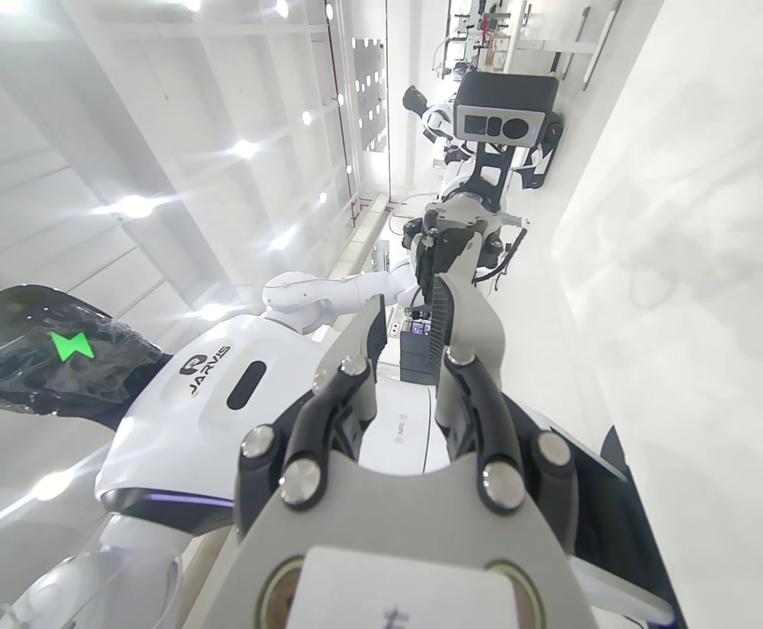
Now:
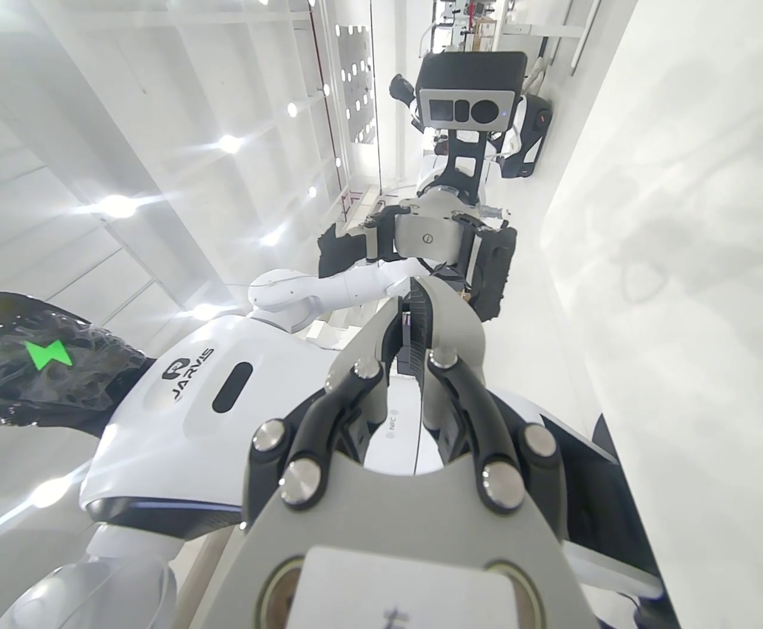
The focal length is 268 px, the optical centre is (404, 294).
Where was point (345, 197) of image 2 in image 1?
[354, 203]
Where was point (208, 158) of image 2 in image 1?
[224, 162]
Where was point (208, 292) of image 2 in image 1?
[217, 292]
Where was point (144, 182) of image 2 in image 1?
[161, 184]
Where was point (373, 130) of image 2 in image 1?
[384, 139]
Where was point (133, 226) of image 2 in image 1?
[148, 226]
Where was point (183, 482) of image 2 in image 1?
[196, 476]
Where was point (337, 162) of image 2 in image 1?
[348, 169]
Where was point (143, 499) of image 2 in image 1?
[157, 491]
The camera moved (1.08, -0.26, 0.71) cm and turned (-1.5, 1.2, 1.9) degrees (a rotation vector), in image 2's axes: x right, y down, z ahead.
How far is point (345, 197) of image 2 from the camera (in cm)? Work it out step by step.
In image 1: (354, 203)
Lens distortion: small
Without the rotation = (354, 203) rotated by (1.5, -1.2, -1.9) degrees = (345, 197)
Parallax in x = 345 − 345 = 0 px, too small to triangulate
Depth by eye ≈ 699.4 cm
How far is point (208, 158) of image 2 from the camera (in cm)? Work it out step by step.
In image 1: (224, 162)
Lens distortion: small
Without the rotation = (224, 162) rotated by (1.5, -1.2, -1.9) degrees = (209, 157)
Parallax in x = 209 − 208 = 1 px, too small to triangulate
Depth by eye ≈ 404.0 cm
